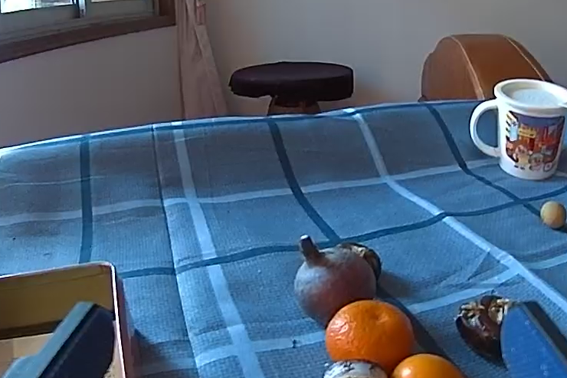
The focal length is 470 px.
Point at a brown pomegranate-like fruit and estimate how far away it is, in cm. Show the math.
Location: (333, 281)
Opposite edges: (320, 322), (343, 248)
Span in the image = √((343 - 320)² + (322 - 248)²) = 77 px
Actual span ≈ 4.7 cm
Distance = focal length · actual span / span in the image = 470 · 4.7 / 77 = 28.7 cm
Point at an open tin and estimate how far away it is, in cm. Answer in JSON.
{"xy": [14, 307], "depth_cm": 25.0}
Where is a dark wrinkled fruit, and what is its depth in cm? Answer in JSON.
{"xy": [483, 323], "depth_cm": 24.8}
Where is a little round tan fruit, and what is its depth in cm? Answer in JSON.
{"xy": [552, 215], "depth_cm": 38.9}
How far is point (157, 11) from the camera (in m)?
2.247
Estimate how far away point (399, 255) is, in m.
0.363
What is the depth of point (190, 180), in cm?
46.0
